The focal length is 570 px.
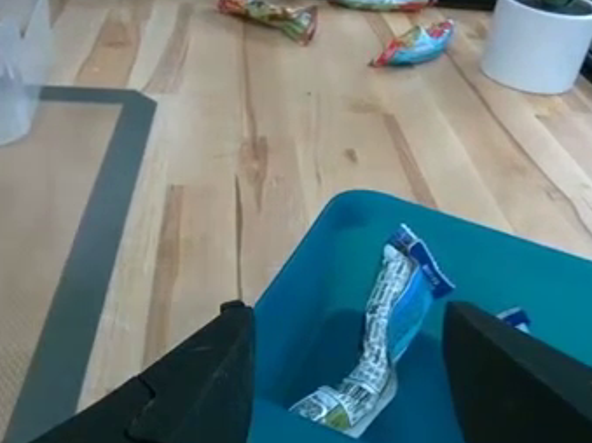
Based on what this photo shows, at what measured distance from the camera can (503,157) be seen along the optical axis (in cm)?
43.6

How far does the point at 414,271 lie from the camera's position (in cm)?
24.8

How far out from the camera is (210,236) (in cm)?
33.0

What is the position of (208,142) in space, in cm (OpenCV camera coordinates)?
(-6.3, -5.7, 41.4)

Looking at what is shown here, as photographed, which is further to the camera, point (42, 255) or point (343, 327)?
point (42, 255)

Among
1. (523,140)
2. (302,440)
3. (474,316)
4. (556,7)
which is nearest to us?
(474,316)

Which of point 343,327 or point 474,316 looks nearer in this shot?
point 474,316

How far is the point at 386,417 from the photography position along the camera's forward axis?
0.24 meters

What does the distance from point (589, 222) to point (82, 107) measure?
0.37m

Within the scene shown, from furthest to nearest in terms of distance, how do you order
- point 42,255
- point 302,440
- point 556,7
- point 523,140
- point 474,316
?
point 556,7 > point 523,140 > point 42,255 > point 302,440 > point 474,316

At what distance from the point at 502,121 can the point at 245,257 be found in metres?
0.28

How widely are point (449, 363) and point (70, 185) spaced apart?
1.013 feet

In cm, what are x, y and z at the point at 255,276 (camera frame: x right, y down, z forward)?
(-2.1, 3.0, 30.7)

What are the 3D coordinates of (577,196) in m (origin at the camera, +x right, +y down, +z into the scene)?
(0.201, -0.018, 0.402)

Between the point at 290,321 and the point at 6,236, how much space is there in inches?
6.96

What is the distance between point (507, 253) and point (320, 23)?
1.509 feet

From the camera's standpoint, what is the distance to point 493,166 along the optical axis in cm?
42.5

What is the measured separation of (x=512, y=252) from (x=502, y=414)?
17.2 centimetres

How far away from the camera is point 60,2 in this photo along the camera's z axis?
61.2 centimetres

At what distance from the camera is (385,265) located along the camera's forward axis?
0.816ft

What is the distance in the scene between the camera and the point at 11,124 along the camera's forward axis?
0.38 meters

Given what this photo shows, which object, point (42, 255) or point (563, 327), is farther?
point (42, 255)

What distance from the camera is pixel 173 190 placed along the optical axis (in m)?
0.36
